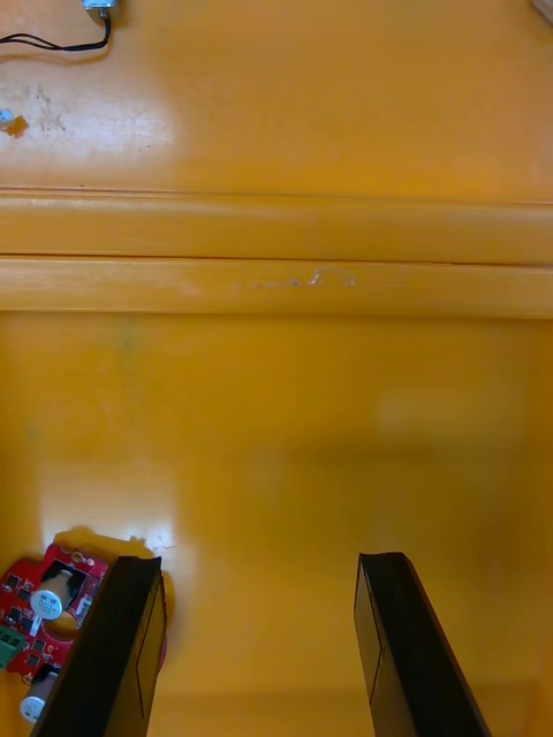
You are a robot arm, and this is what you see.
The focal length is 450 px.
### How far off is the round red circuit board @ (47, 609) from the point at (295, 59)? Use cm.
roughly 25.3 centimetres

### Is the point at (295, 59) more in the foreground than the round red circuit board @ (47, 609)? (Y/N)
Y.

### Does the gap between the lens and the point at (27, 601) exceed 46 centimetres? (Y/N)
N.

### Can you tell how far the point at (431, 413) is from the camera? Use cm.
Maybe 20.9 centimetres.

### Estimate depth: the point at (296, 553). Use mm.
I'd estimate 227 millimetres.

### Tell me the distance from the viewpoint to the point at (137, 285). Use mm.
124 millimetres from the camera.

